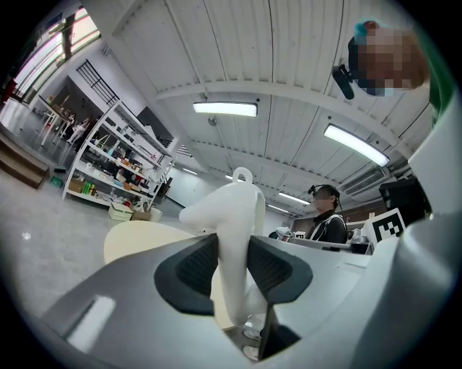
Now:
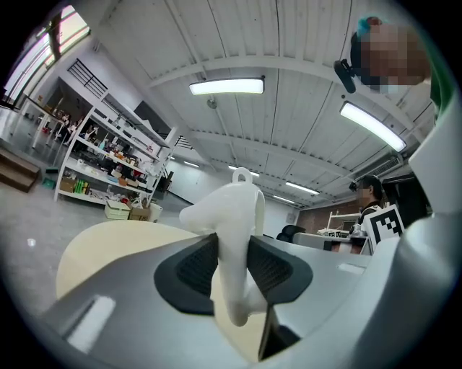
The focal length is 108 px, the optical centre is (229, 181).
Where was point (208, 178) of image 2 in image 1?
[205, 185]
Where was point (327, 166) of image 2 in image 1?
[317, 178]
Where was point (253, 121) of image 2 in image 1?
[249, 137]
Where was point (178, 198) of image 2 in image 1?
[176, 204]
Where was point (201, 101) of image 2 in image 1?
[202, 117]
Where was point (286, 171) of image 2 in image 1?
[280, 183]
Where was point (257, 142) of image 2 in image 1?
[252, 155]
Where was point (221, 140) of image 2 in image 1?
[219, 151]
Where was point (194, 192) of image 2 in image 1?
[192, 199]
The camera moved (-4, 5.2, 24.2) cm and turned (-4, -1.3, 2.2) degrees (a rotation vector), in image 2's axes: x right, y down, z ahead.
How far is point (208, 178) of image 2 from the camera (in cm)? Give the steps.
In image 1: (205, 185)
Lens distortion: small
Without the rotation = (205, 185) rotated by (4, 1.3, -2.2) degrees = (208, 178)
Shift in x = 208 − 208 = 0 px, too small to triangulate
Depth ≈ 568.6 cm
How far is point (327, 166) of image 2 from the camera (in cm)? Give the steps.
In image 1: (317, 178)
Lens distortion: too large to triangulate
Depth ≈ 212.8 cm
